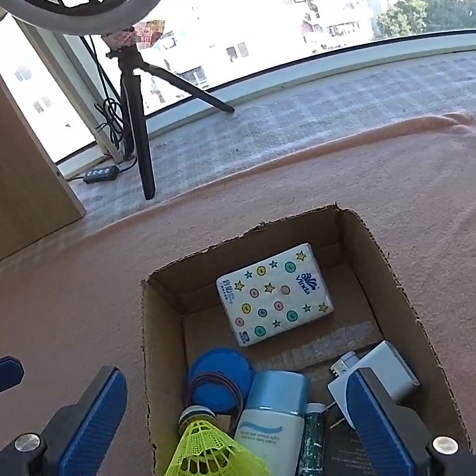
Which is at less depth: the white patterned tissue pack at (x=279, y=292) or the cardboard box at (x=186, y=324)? The white patterned tissue pack is closest.
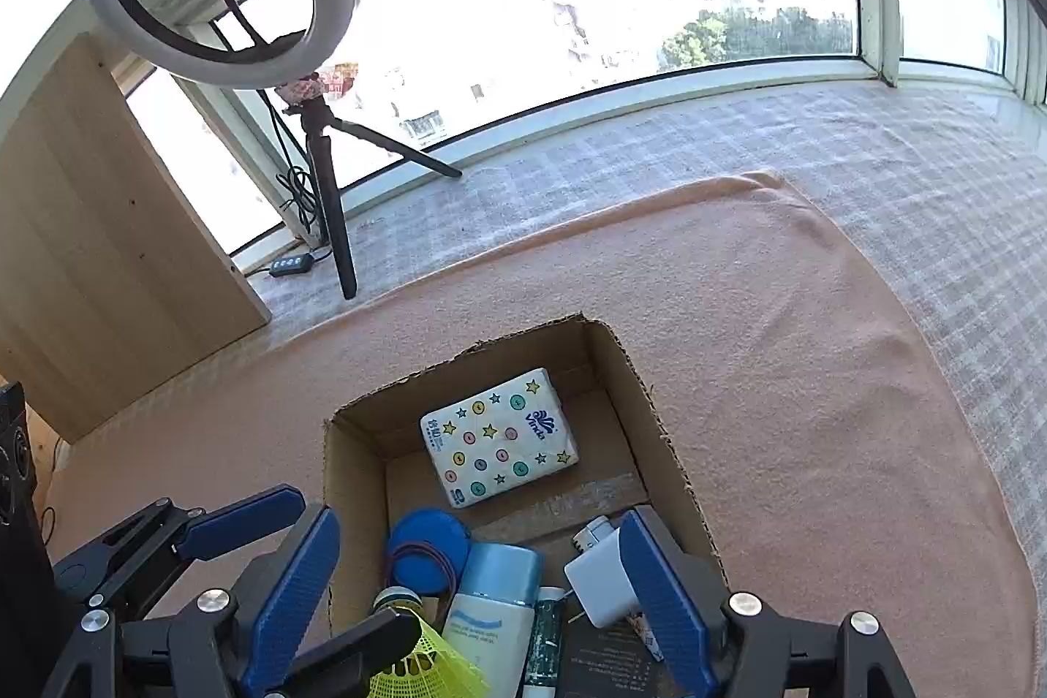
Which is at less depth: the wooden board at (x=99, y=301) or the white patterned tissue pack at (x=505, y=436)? The white patterned tissue pack is closest.
